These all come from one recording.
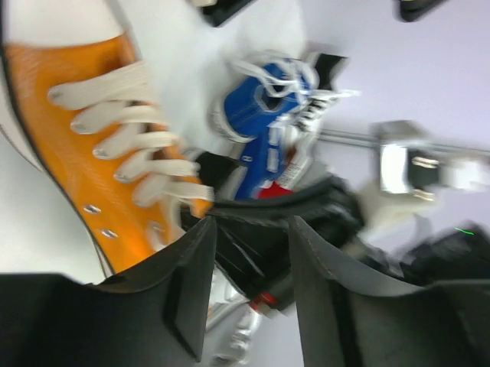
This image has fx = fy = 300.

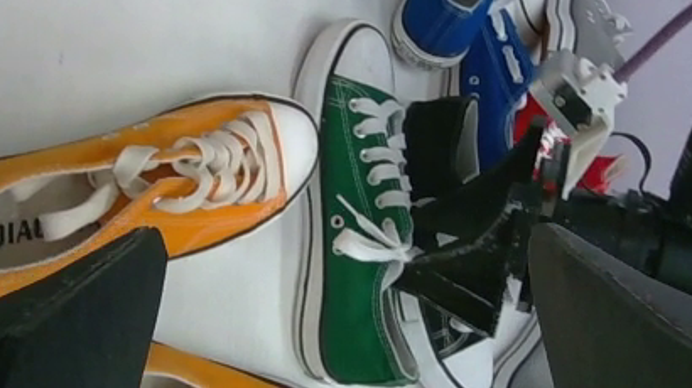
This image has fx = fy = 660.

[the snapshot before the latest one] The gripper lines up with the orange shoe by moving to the left.
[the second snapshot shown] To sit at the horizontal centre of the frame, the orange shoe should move right.
